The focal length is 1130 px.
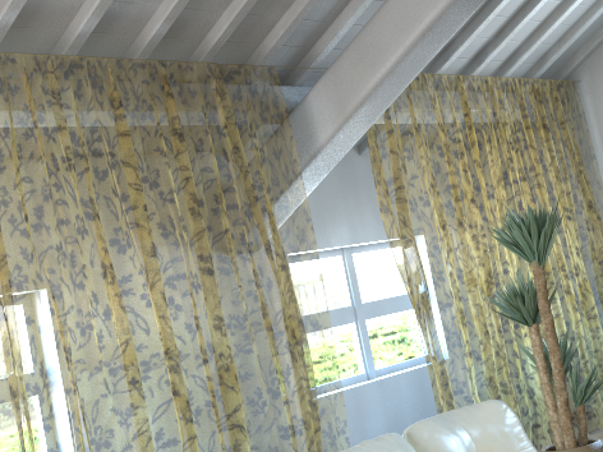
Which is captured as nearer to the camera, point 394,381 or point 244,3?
point 244,3

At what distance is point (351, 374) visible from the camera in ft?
25.4

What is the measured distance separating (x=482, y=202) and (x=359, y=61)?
8.26m

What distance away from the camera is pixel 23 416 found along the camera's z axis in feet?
28.2

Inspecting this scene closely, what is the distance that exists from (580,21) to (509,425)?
502cm

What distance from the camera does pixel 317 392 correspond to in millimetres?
11395

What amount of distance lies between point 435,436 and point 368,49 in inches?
113

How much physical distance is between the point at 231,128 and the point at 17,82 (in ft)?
20.1

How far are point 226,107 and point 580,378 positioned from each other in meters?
6.07

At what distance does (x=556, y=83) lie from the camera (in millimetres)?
15236

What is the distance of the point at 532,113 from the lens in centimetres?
1505

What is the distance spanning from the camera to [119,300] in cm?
1417

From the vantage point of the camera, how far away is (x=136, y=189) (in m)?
14.6

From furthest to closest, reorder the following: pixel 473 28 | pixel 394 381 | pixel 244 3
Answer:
pixel 394 381, pixel 473 28, pixel 244 3

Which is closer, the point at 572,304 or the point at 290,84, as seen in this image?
the point at 290,84

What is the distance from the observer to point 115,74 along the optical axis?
1032cm

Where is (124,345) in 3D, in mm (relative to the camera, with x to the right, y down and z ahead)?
(-2117, 1431, 13908)

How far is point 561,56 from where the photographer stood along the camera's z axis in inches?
337

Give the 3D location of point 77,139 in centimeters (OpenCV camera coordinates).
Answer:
(-201, -78, 1032)

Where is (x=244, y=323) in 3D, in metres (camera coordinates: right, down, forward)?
(-0.53, 0.91, 10.74)

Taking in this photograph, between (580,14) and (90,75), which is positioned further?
(90,75)

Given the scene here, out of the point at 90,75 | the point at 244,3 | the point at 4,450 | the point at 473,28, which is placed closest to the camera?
the point at 244,3

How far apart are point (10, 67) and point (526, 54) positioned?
15.0ft
